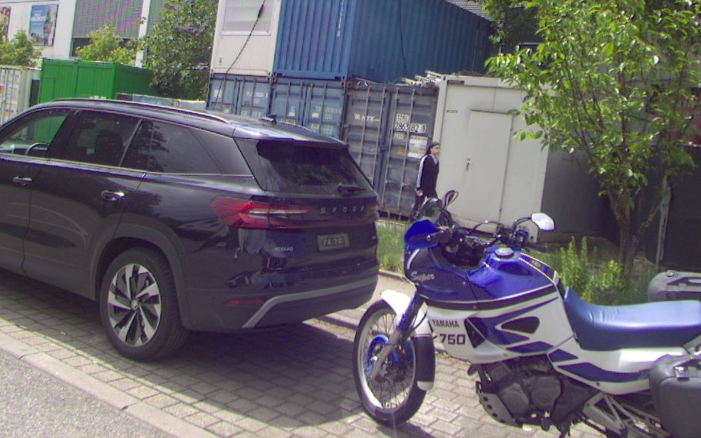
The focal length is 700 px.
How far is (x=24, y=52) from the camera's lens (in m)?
32.6

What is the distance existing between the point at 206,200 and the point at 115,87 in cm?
1874

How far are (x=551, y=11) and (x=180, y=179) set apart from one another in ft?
13.1

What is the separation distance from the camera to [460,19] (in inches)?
727

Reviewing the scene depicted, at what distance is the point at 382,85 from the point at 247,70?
14.3ft

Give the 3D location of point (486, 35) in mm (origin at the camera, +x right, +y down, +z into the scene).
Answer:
(3809, -4956, 19545)

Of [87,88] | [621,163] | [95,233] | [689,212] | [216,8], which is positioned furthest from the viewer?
[87,88]

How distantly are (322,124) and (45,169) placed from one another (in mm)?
10996

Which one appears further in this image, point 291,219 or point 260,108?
point 260,108

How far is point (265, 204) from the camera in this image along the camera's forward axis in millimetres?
4284

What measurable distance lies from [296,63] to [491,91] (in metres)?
5.36

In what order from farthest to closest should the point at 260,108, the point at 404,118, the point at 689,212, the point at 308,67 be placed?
the point at 260,108 → the point at 308,67 → the point at 404,118 → the point at 689,212

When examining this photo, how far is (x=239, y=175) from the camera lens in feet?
14.3

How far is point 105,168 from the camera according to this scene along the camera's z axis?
509cm

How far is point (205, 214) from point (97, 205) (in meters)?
0.82

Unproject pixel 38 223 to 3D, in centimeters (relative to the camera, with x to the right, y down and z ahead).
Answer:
(-231, 3, 514)

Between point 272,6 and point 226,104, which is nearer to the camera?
point 272,6

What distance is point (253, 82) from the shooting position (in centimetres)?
1733

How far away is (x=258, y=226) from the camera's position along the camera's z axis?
423 cm

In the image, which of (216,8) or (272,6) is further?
(216,8)

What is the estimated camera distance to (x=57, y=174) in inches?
197

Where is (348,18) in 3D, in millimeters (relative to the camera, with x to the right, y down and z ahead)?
(-54, -4343, 15476)

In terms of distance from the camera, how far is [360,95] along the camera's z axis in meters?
15.2
